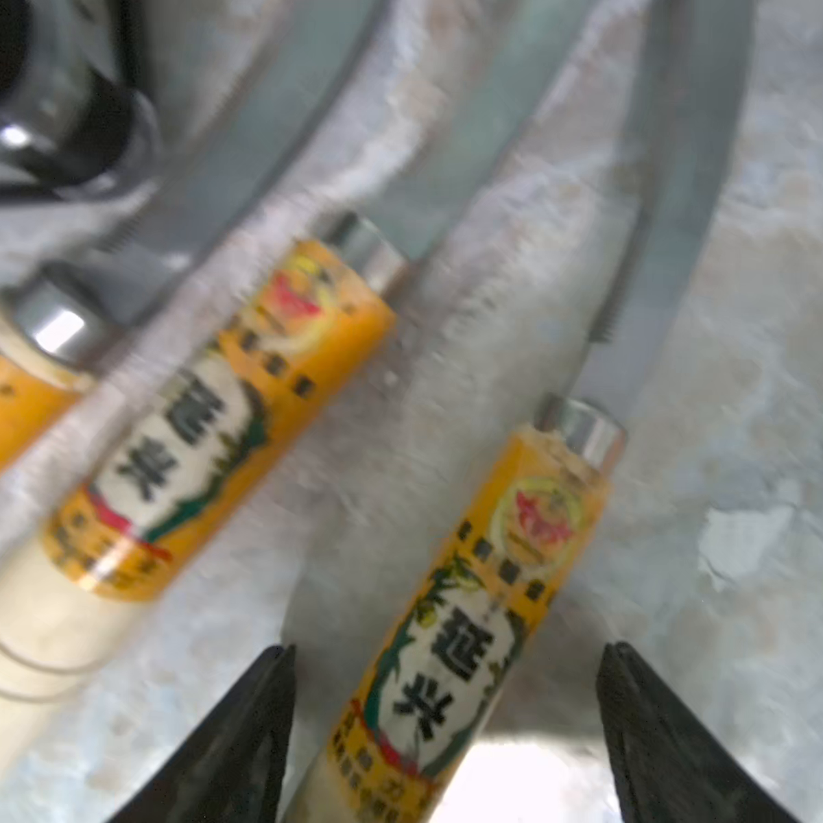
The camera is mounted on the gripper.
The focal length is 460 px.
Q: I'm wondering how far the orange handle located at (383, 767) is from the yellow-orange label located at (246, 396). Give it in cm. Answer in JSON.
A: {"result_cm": 6.1}
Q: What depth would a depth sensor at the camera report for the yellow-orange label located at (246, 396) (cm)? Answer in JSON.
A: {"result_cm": 7.6}
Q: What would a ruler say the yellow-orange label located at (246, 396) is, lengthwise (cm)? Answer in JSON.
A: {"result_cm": 6.5}
